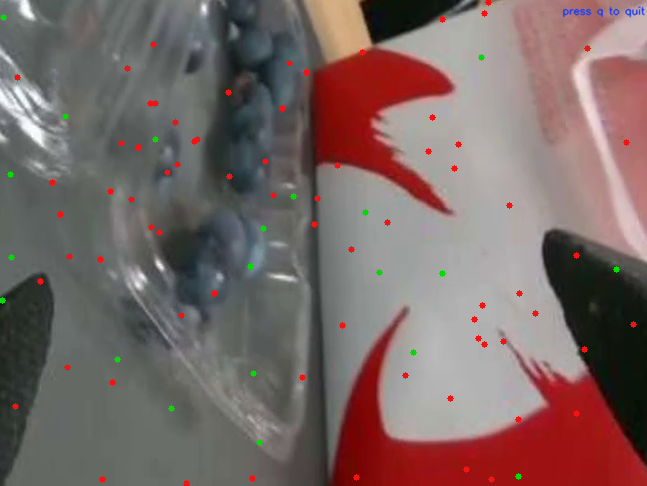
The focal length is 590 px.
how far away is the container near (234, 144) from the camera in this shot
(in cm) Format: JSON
{"value_cm": 26.3}

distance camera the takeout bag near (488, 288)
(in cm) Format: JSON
{"value_cm": 31.0}

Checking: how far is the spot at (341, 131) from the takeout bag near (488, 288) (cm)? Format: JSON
{"value_cm": 13.5}

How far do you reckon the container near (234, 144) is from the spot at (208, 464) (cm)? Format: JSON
{"value_cm": 11.0}

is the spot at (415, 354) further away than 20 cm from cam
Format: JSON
{"value": true}

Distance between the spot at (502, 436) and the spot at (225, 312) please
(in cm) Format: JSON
{"value_cm": 14.0}

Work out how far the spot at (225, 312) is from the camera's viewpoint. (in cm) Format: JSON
{"value_cm": 23.0}

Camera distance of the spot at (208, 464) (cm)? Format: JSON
{"value_cm": 20.0}

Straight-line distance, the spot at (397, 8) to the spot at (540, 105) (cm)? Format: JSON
{"value_cm": 151.5}

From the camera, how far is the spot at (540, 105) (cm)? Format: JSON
{"value_cm": 34.4}

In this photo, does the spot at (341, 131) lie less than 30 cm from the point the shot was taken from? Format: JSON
{"value": false}

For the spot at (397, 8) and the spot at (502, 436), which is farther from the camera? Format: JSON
{"value": "spot at (397, 8)"}

